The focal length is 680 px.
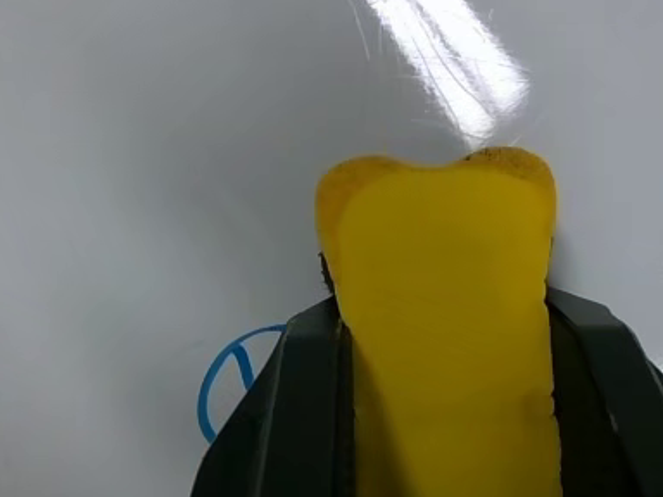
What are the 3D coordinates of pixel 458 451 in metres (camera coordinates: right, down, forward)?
(0.015, 0.024, 0.079)

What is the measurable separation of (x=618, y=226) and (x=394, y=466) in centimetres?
5.9

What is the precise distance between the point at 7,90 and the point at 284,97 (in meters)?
0.057

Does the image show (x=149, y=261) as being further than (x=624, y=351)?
Yes

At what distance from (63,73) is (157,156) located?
0.088 ft

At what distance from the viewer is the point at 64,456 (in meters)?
0.129

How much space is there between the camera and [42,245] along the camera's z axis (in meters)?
0.134

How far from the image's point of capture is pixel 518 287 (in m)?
0.083

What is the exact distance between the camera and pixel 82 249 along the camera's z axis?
132 mm

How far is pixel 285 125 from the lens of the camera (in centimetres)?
12.5

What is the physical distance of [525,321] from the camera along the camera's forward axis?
0.271 feet

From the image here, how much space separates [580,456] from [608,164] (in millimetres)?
57

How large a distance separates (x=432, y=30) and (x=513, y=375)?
6.8 cm

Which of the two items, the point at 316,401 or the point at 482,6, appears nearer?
the point at 316,401

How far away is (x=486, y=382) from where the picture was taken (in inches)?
3.17

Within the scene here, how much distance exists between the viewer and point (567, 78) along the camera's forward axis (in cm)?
11.5

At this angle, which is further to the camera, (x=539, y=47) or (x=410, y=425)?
(x=539, y=47)

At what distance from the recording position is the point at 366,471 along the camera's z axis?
0.080 metres

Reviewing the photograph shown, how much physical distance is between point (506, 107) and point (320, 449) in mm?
74

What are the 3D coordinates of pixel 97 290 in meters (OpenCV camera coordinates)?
(-0.044, 0.008, 0.131)

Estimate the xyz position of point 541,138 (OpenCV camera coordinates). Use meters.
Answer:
(0.036, -0.019, 0.115)
